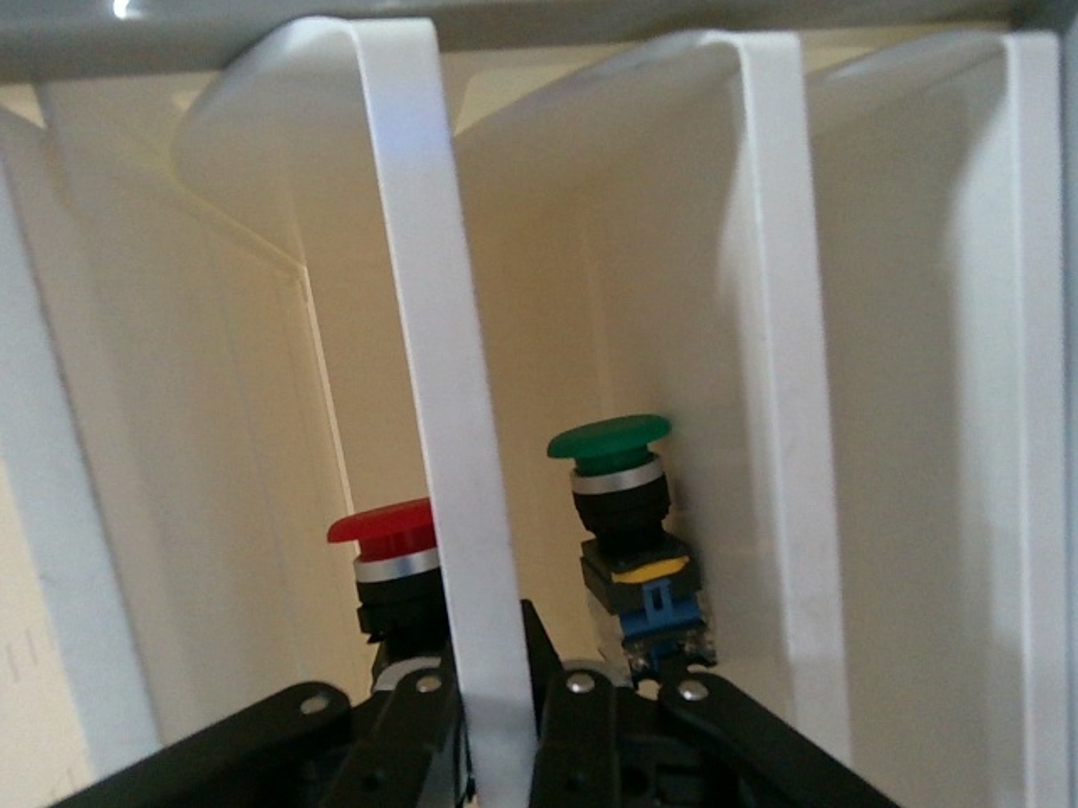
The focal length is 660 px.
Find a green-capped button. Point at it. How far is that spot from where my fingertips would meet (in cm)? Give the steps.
Where the fingertips would meet: pixel (503, 657), depth ≈ 16.4 cm
Green-capped button: pixel (603, 446), depth ≈ 19.2 cm
Ahead = object depth − fingertip depth = 19.2 − 16.4 = 2.8 cm
Right of the fingertips ≈ 2.8 cm
Down from the fingertips ≈ -5.2 cm
Total distance = √(ahead² + right² + down²) = √(2.8² + 2.8² + (-5.2)²) = 6.5 cm
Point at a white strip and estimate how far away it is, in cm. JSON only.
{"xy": [398, 49], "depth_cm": 9.8}
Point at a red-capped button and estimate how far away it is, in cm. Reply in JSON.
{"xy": [391, 531], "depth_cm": 17.9}
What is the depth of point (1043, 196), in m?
0.143
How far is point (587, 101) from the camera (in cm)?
13.7
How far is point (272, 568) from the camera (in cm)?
20.7
